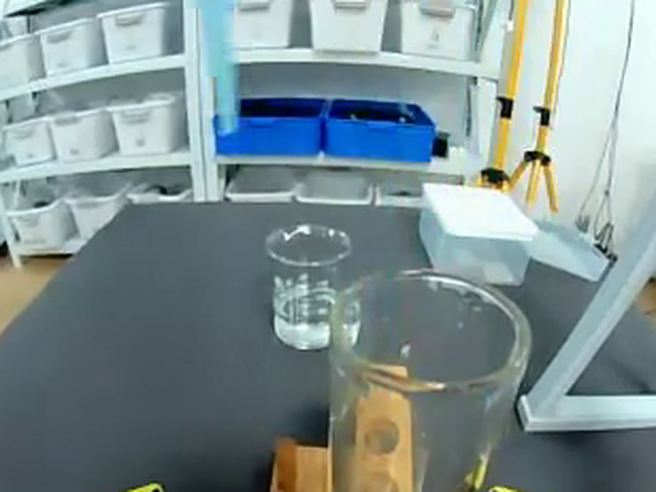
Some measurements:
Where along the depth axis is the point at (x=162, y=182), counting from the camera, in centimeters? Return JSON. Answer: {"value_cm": 213.2}
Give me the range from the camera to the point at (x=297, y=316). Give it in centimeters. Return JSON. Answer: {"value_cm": 34.8}
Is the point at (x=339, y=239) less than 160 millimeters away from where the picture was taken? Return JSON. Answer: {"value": false}
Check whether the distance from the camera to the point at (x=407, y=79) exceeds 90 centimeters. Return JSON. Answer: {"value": true}
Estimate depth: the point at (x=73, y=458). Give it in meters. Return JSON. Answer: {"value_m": 0.243}
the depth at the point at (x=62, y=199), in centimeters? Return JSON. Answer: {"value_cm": 192.3}
